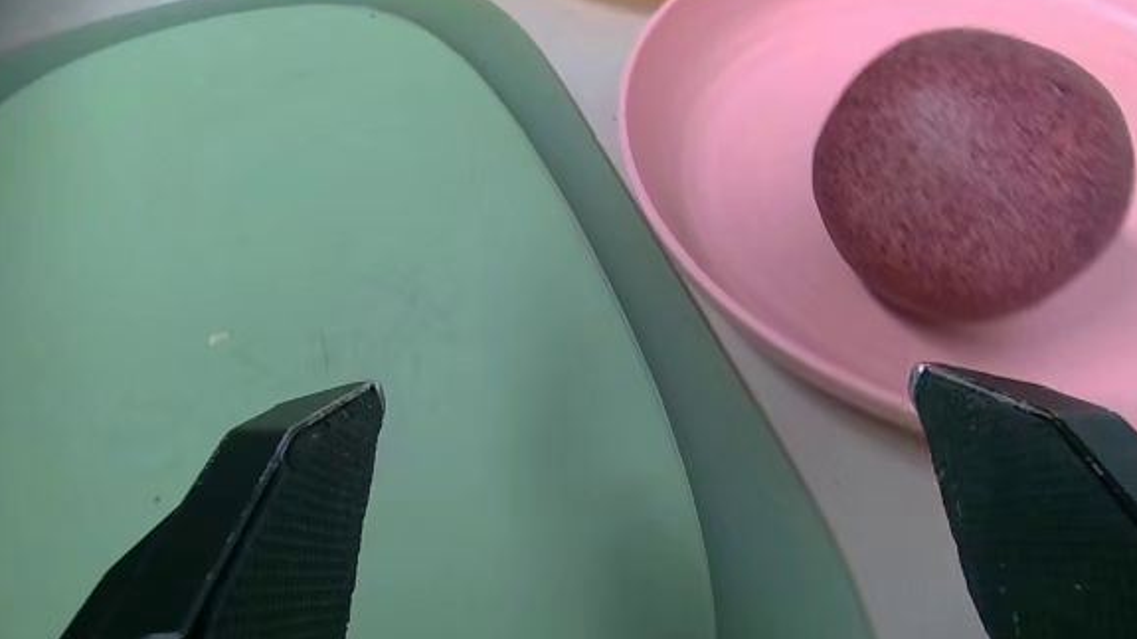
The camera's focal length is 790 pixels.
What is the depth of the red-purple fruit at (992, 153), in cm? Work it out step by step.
True size ~ 5.8 cm
Opposite edges: (855, 268), (1089, 73)
Size in pixels = sqrt((1089 - 855)**2 + (268 - 73)**2) = 305 px
Depth = focal length * true size / size in pixels = 790 * 5.8 / 305 = 15.0 cm
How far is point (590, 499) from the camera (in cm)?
16.5
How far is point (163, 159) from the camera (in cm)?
23.4
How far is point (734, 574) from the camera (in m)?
0.155
